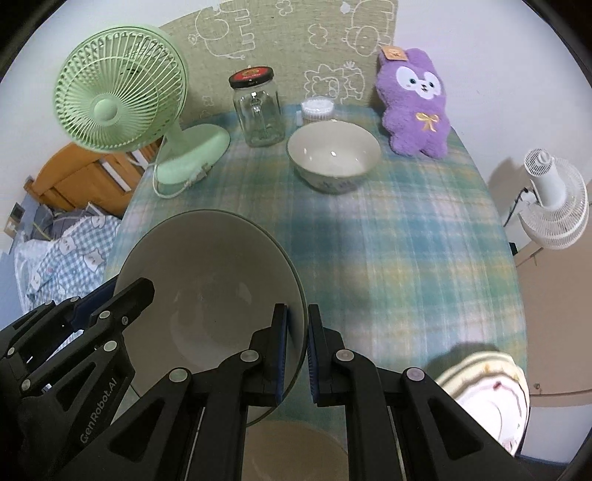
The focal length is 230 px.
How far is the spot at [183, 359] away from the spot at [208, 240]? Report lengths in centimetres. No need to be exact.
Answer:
approximately 9 centimetres
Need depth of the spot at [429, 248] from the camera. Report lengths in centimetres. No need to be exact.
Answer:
approximately 27 centimetres
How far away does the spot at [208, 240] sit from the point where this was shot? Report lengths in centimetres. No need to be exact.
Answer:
approximately 14 centimetres
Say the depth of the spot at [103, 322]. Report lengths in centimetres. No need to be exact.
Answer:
approximately 8 centimetres
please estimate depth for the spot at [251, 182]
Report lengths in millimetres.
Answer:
approximately 346 millimetres
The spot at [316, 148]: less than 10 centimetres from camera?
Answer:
no
